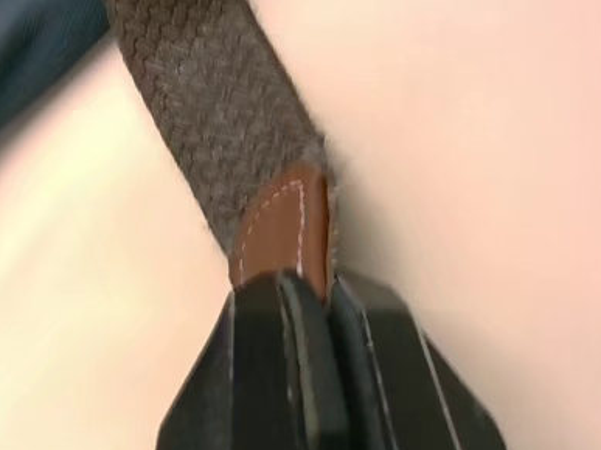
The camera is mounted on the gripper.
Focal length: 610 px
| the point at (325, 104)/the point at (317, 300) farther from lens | the point at (325, 104) |
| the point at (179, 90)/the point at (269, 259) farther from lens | the point at (179, 90) |
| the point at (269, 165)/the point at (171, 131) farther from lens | the point at (171, 131) |
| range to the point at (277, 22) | 139mm |
